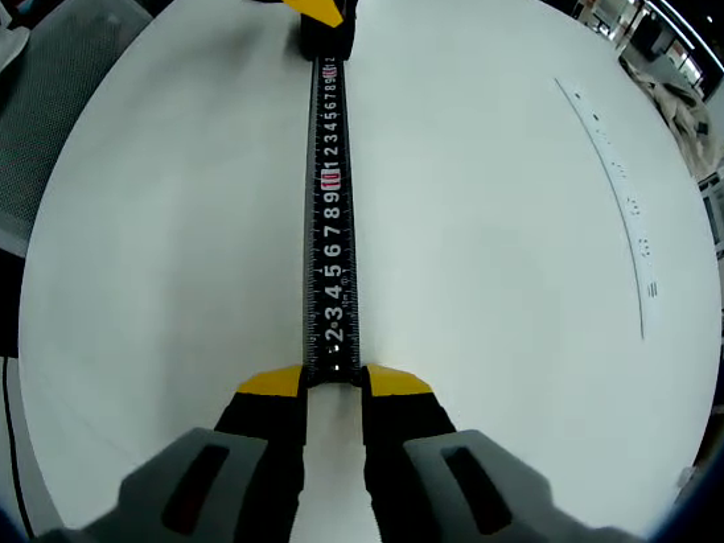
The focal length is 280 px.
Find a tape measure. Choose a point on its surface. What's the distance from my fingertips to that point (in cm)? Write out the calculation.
Where the fingertips would meet: pixel (344, 362), depth ~ 12.5 cm
Tape measure: pixel (333, 345), depth ~ 11.6 cm
Ahead = object depth - fingertip depth = 11.6 - 12.5 = -0.9 cm
Right of the fingertips ~ -0.5 cm
Down from the fingertips ~ -1.3 cm
Straight-line distance = sqrt(ahead**2 + right**2 + down**2) = sqrt((-0.9)**2 + (-0.5)**2 + (-1.3)**2) = 1.7 cm
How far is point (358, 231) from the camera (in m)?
0.152
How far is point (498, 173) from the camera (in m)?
0.166
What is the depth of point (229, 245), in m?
0.150
